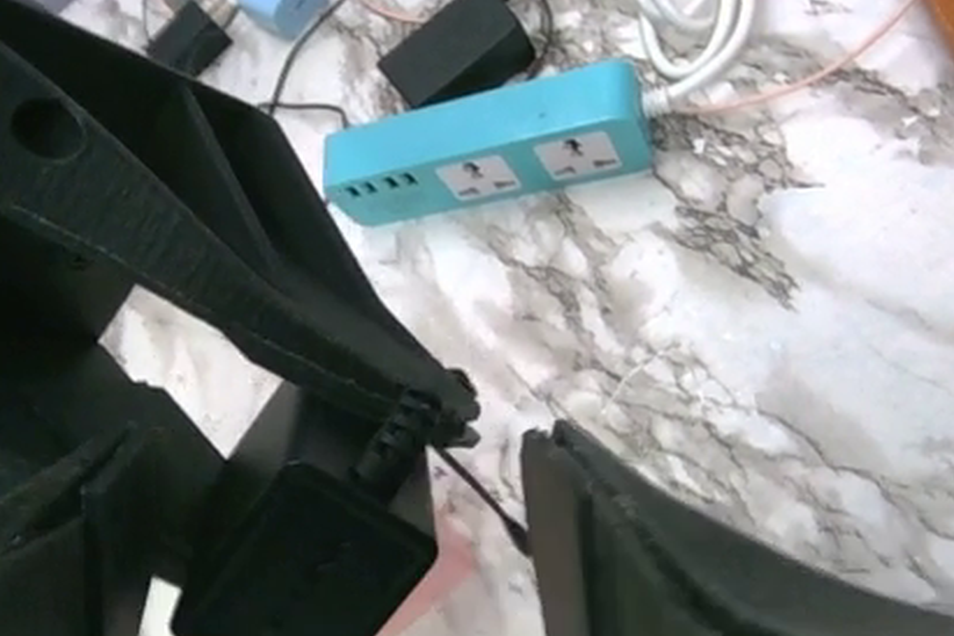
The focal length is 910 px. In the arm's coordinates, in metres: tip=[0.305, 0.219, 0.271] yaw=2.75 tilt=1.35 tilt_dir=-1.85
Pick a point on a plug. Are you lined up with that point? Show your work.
Plug: at (474, 45)
Where the gripper would land if lowered straight down: (349, 443)
Offset right in the picture ≈ -0.049 m (measured parallel to the ground, though from here the point appears right of the landing spot)
Offset up in the picture ≈ 0.290 m
Picture right, in the arm's axes = (cos(yaw), sin(yaw)) = (cos(2.75), sin(2.75)) = (-0.924, 0.382)
Picture up, in the arm's axes = (-sin(yaw), cos(yaw)) = (-0.382, -0.924)
Move = offset right × picture right + offset up × picture up = -0.049 × (-0.924, 0.382) + 0.290 × (-0.382, -0.924) = (-0.066, -0.287) m
Target = tip + move = (0.305, 0.219) + (-0.066, -0.287) = (0.239, -0.068) m
Length of the move = √((-0.066)² + (-0.287)²) = 0.294 m
Lined up (within 0.02 m)? 0.294 ≥ 0.02, so no
